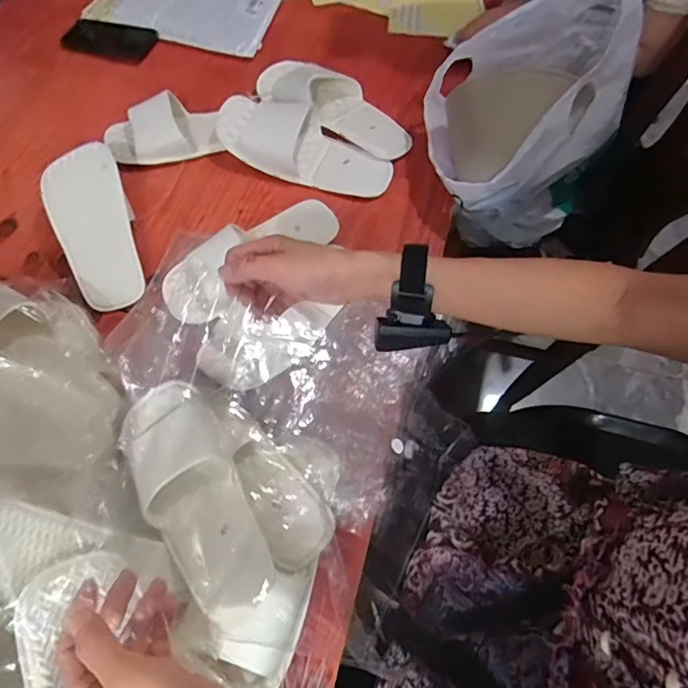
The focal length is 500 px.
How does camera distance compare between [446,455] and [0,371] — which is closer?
[0,371]

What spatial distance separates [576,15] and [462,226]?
1.025 ft

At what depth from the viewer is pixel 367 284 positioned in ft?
1.406

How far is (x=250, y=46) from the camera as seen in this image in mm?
890

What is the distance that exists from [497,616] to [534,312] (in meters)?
0.269

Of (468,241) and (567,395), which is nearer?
(468,241)

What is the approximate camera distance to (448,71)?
0.775 metres

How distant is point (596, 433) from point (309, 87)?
0.653 meters

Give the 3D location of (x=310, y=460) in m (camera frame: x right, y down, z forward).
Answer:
(-0.037, 0.130, 0.558)

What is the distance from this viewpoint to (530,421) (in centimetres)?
74.0

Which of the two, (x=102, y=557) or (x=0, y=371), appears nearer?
(x=102, y=557)

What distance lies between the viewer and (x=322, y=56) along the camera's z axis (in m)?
0.884

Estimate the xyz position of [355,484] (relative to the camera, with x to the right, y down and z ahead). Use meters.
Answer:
(0.013, 0.155, 0.551)

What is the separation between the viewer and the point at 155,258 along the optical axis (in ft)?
2.289

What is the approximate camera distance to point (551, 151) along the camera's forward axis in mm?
641

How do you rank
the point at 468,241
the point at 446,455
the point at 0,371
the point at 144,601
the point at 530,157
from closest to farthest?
1. the point at 144,601
2. the point at 0,371
3. the point at 446,455
4. the point at 530,157
5. the point at 468,241

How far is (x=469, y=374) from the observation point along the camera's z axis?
1248mm

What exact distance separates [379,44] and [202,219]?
453 mm

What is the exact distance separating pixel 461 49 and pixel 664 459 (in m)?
0.647

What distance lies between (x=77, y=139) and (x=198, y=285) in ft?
1.339

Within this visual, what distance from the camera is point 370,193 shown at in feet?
2.409

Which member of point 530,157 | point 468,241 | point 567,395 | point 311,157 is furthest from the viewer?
point 567,395

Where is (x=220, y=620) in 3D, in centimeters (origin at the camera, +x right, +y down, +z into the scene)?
(-10.8, 24.3, 44.0)
